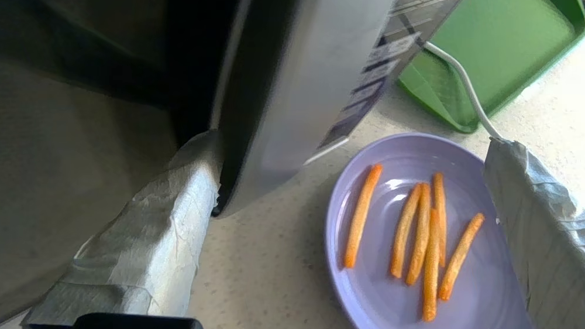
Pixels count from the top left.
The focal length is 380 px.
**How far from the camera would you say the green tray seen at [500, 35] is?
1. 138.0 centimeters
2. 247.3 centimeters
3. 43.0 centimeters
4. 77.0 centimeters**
3

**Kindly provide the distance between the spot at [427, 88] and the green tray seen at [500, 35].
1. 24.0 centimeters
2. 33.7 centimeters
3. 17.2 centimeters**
3

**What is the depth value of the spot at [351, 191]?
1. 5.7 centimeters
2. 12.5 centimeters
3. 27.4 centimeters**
3

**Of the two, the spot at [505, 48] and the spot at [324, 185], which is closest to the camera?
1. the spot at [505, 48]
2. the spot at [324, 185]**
2

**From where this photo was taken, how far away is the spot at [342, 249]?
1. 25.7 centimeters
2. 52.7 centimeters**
1

